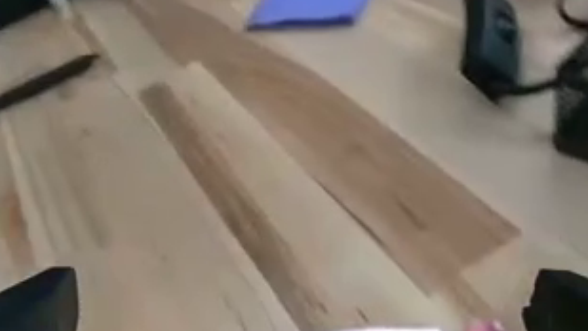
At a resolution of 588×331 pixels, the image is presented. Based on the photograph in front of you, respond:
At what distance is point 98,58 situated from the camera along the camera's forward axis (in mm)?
432

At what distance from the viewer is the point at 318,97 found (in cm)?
32.7

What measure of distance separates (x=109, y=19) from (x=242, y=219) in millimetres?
268

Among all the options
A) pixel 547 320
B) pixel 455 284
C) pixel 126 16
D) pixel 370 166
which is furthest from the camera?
pixel 126 16

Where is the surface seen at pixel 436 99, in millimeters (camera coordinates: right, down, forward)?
(67, -31, 300)

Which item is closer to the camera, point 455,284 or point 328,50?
point 455,284

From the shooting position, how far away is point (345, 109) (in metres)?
0.312

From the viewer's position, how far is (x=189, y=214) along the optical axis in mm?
288

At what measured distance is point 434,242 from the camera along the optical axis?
23.9 centimetres

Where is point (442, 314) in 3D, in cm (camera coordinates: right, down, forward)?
(5.1, 5.2, 21.6)

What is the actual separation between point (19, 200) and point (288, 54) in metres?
0.174

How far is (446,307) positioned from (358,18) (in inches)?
8.13

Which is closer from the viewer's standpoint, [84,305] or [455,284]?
[455,284]

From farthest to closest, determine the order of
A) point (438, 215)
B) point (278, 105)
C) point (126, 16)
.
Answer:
point (126, 16) → point (278, 105) → point (438, 215)

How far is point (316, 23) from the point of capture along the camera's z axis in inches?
14.97

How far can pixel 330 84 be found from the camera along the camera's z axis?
1.090 ft

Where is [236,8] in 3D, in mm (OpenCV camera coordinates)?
(-40, -107, 425)

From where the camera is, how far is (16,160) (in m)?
0.365

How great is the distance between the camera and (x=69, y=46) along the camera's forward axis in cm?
46.1

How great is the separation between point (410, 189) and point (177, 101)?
160 millimetres

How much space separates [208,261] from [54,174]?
0.436 feet

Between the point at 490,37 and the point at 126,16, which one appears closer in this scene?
the point at 490,37
